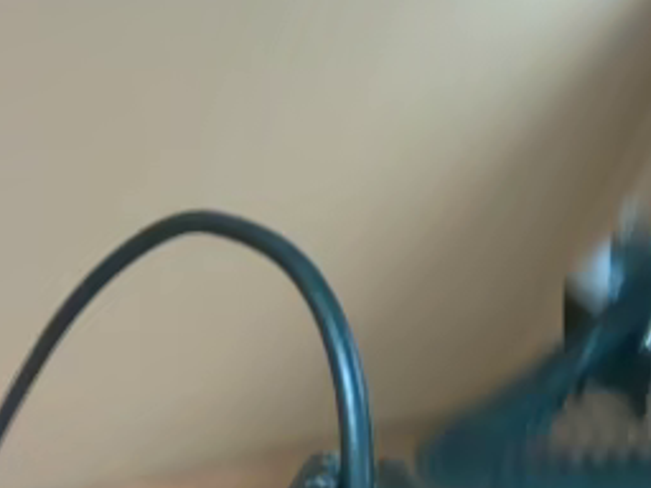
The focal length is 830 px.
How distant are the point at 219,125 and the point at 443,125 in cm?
23.1

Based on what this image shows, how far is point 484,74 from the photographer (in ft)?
2.416

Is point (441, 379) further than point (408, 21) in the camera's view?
Yes

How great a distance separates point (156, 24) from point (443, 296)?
475 mm

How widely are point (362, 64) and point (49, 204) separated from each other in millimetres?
258

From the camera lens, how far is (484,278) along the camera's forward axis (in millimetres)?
920

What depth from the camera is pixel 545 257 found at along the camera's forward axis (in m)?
0.972

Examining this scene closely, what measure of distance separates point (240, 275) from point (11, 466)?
0.235 metres

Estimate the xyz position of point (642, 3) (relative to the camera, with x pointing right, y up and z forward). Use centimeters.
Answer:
(32.3, 24.5, 81.1)

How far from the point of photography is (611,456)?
16.8 centimetres

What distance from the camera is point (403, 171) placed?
0.745 metres

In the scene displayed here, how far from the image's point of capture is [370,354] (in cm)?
87.1

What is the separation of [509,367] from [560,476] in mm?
917

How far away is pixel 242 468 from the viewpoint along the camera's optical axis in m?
0.832

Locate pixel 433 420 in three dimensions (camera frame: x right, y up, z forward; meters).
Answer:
(0.134, -0.216, 1.019)

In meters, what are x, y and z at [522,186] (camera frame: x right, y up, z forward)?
(0.210, 0.061, 0.867)

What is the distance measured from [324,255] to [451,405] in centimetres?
37.0

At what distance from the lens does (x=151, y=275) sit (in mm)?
649

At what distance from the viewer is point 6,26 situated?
48.2 centimetres
